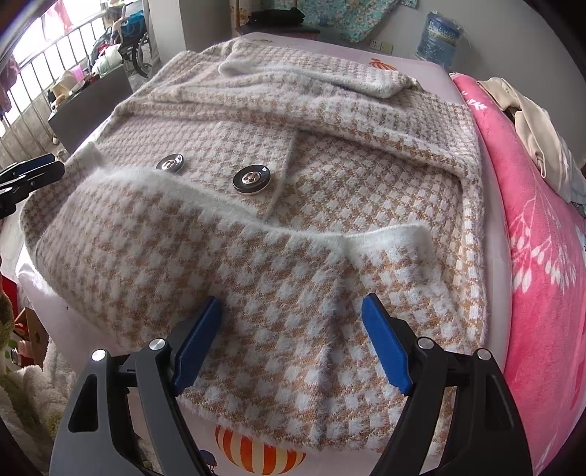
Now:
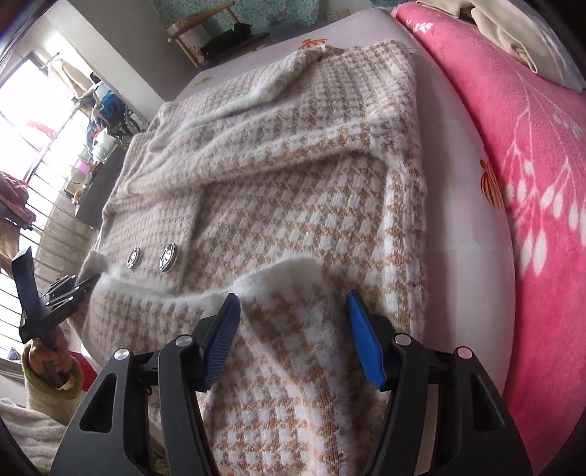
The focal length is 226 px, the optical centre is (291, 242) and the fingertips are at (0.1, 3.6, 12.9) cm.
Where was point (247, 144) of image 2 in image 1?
[373, 120]
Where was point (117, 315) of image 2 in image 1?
[158, 227]
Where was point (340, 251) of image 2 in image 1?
[433, 235]
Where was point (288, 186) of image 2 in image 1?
[390, 171]
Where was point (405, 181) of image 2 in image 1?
[476, 206]
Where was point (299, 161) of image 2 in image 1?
[405, 155]
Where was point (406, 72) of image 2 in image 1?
[475, 137]
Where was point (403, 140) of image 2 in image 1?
[480, 182]
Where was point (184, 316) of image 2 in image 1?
[303, 253]
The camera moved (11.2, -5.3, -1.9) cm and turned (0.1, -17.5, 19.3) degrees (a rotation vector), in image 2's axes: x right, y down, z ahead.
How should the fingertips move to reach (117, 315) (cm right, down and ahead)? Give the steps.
Same point in image 1: (158, 227)
Lens distortion: too large to triangulate
Estimated depth ≈ 14.3 cm
Right of the camera ≈ -14.9 cm
Down from the camera ≈ 6.2 cm
From the fingertips = (right, down, depth) - fingertips = (-14.9, 6.2, 14.3) - (0.1, 3.6, 12.9) = (-15.0, 2.6, 1.4) cm
Is that point where the fingertips would close? no
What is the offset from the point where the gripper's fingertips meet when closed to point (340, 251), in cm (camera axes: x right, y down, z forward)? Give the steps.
Same point in image 1: (433, 235)
Lens distortion: too large to triangulate
Estimated depth ≈ 12.9 cm
Right of the camera = (x - centre x) × depth / focal length = (340 - 291) × 12.9 / 226 = 2.8 cm
Down from the camera = (y - centre y) × depth / focal length = (251 - 242) × 12.9 / 226 = 0.5 cm
From the fingertips = (right, down, depth) - fingertips = (2.8, 0.5, 12.9) - (0.1, 3.6, 12.9) = (2.7, -3.1, 0.0) cm
Is that point where the fingertips would close? no
